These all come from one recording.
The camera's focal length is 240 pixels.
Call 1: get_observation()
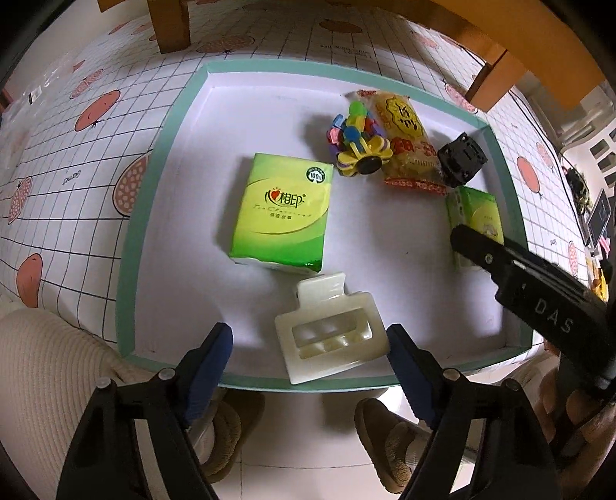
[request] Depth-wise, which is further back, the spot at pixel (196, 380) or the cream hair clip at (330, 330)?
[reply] the cream hair clip at (330, 330)
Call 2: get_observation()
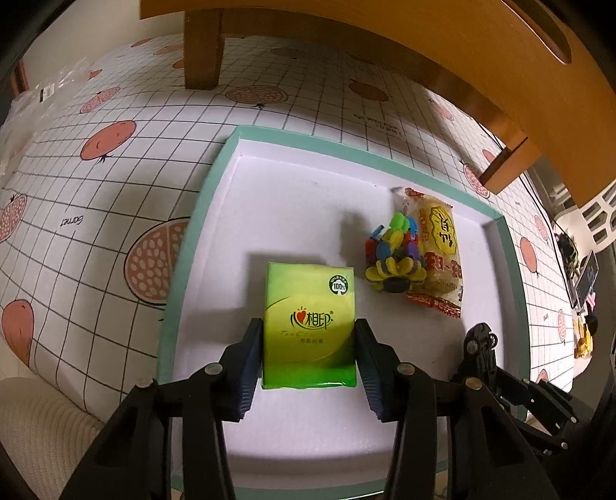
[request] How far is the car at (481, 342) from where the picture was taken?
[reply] roughly 132 mm
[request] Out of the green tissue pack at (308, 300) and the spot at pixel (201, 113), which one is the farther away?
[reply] the spot at pixel (201, 113)
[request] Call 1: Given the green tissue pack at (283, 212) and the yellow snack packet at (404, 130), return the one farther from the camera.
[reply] the yellow snack packet
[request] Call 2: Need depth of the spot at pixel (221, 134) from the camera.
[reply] roughly 184 mm
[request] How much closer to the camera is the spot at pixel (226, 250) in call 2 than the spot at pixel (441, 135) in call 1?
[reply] 41 mm
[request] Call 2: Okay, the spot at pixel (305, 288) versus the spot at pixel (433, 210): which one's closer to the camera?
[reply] the spot at pixel (305, 288)
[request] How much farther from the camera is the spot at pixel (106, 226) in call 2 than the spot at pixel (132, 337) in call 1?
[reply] 24 mm
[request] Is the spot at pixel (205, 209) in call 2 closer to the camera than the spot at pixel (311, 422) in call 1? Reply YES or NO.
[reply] YES
